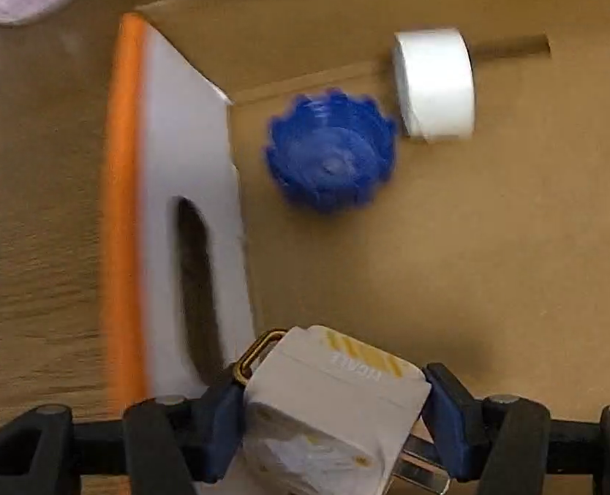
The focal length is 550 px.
<question>Is point [32, 340] more than 20 inches from where the picture was taken? (yes/no)</question>
<answer>no</answer>
<question>Camera-to-point [501, 40] range? Write numbers in words.</question>
<answer>ten inches</answer>
<question>depth from camera for point [332, 60]
Write numbers in words.</question>
<answer>ten inches</answer>
<question>Of point [137, 197] and point [566, 79], which one is farther from the camera?</question>
<answer>point [566, 79]</answer>
